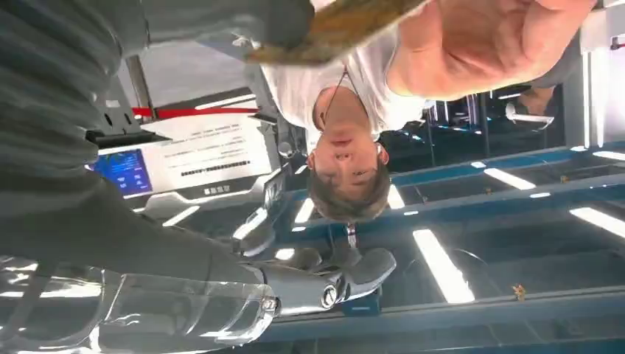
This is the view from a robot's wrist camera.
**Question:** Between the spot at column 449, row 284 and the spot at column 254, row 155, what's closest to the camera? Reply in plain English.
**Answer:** Depth-wise, of the spot at column 449, row 284 and the spot at column 254, row 155, the nearer is the spot at column 449, row 284.

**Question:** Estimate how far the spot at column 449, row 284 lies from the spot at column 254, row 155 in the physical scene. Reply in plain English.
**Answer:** The spot at column 449, row 284 lies at a distance from the spot at column 254, row 155 of about 3.49 m.

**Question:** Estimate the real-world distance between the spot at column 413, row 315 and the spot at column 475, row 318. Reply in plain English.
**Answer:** Measured in 3D, the distance from the spot at column 413, row 315 to the spot at column 475, row 318 is 0.42 m.

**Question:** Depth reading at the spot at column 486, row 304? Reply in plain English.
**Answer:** Along the camera's viewing axis, the spot at column 486, row 304 is 2.19 m out.

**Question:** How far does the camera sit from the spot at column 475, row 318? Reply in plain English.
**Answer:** In this image, the depth of the spot at column 475, row 318 is roughly 2.20 m.

